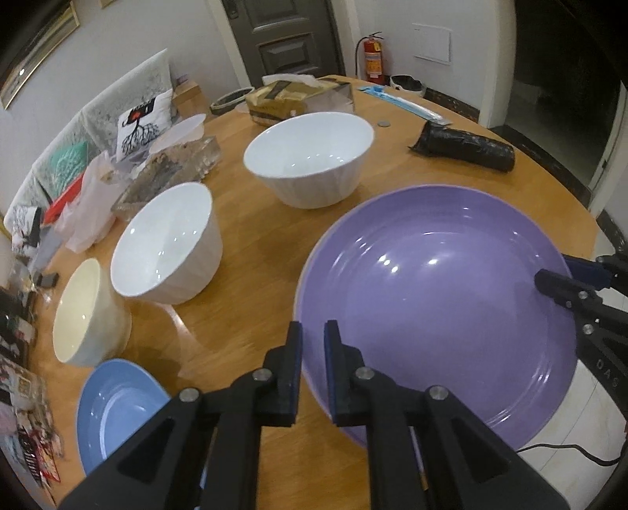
### The surface at (x=425, y=258) further away than the large white bowl at (x=310, y=157)? Answer yes or no.
No

### The tissue box at (x=291, y=98) further away than the large purple plate at (x=440, y=310)? Answer yes or no.
Yes

### The surface at (x=385, y=216) further away than the black rolled bag at (x=463, y=147)? Answer yes or no.
No

### The smaller white bowl at (x=169, y=243) further away than the surface at (x=238, y=69)? Answer yes or no.
No

### The surface at (x=114, y=197) further away than the surface at (x=210, y=199)? Answer yes or no.
Yes

### The surface at (x=233, y=368) further away than the surface at (x=158, y=319)? Answer yes or no.
No

### Give the 3D distance separating the large purple plate at (x=440, y=310) and the black rolled bag at (x=463, y=147). Report lengths in inches.
7.9 in

